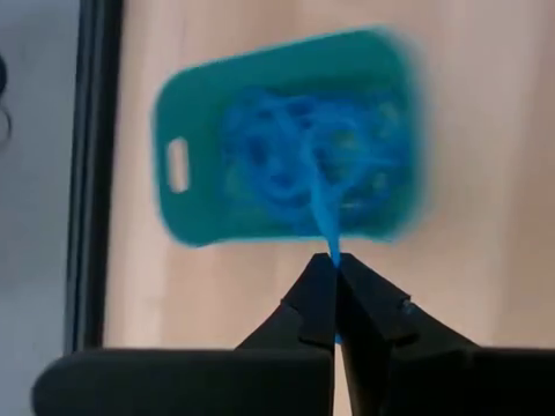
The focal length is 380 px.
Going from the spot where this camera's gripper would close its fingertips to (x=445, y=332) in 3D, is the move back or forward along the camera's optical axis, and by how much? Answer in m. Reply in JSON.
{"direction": "back", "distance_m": 0.048}

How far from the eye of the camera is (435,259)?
0.703ft

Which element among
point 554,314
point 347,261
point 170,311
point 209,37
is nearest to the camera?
point 347,261

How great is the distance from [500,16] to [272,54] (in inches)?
4.96

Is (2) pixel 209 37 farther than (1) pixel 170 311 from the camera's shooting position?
No

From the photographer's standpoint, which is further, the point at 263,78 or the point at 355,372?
the point at 263,78

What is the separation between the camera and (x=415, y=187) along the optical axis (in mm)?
216

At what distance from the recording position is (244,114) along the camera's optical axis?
0.742ft

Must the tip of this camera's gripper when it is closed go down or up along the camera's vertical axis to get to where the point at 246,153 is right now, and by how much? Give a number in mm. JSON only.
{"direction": "up", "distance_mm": 53}

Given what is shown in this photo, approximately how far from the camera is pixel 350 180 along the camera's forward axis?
0.210m

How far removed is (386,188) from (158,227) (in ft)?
0.601

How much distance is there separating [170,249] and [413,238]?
0.604ft

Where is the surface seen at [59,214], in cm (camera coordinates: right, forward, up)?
(-68.9, 122.7, -2.1)

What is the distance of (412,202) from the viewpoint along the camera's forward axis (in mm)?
217

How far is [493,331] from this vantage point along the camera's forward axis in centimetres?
20.2

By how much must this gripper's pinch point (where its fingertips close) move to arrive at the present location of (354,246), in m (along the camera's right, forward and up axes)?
(0.032, 0.127, -0.005)

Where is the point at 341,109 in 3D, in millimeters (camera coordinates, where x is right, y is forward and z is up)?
(37, 213, 57)

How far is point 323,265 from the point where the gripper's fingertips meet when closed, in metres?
0.016

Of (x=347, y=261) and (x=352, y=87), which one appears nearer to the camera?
(x=347, y=261)

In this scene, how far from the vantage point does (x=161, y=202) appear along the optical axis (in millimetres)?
227

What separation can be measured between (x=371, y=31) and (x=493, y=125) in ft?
0.290

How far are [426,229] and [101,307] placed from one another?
27.5 centimetres

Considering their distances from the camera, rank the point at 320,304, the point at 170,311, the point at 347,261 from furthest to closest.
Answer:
the point at 170,311 > the point at 347,261 > the point at 320,304

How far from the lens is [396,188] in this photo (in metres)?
0.215

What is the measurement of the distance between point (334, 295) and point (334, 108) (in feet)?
0.521

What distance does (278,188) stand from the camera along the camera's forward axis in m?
0.221

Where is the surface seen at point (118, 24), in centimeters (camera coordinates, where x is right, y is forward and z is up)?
(-12.9, 31.3, 14.9)
